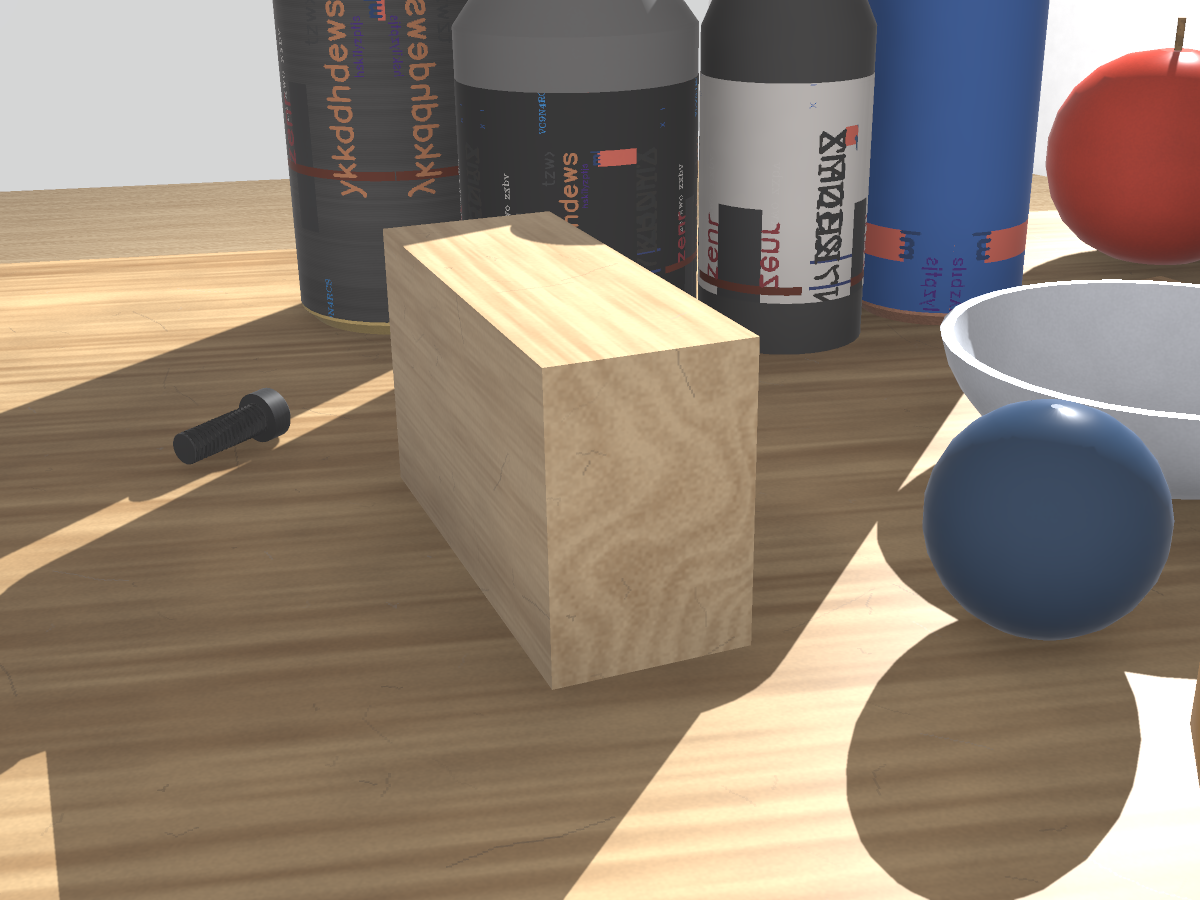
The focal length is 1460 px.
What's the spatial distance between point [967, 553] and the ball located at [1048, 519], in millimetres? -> 15 millimeters
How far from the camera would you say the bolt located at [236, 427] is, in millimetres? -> 346 millimeters
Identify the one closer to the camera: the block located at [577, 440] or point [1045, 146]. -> the block located at [577, 440]
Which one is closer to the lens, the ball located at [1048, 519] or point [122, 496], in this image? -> the ball located at [1048, 519]
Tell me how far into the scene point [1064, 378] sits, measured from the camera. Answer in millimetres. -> 367 millimeters
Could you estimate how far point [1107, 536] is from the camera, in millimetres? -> 240 millimeters
